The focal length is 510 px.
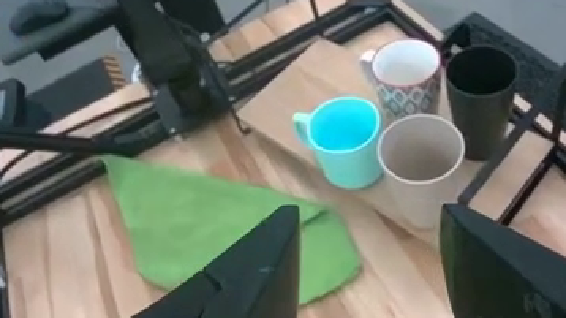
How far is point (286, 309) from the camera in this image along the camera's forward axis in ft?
0.289

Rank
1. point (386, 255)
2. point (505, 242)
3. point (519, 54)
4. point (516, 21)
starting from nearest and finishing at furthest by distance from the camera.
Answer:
point (505, 242), point (386, 255), point (519, 54), point (516, 21)

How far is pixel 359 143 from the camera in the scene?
2.079 ft

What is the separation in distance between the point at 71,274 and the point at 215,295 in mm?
759

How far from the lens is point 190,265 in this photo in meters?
0.693

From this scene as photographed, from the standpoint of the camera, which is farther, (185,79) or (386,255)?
(185,79)

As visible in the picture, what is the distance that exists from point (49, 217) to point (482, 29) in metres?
1.018

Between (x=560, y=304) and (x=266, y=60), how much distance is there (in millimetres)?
860

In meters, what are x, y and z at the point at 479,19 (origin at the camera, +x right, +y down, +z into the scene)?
(0.491, -0.347, 1.229)

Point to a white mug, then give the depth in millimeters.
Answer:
(407, 78), 608 millimeters

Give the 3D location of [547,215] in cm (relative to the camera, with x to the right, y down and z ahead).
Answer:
(32.1, 6.9, 60.2)

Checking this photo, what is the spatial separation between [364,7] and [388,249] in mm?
471

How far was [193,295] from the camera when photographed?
69 mm

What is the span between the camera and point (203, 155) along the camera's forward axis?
2.693ft

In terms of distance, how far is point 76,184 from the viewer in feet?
2.806

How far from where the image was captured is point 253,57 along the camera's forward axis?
90.4 cm

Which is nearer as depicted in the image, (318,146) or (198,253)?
(318,146)

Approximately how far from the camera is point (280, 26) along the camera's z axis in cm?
96.1
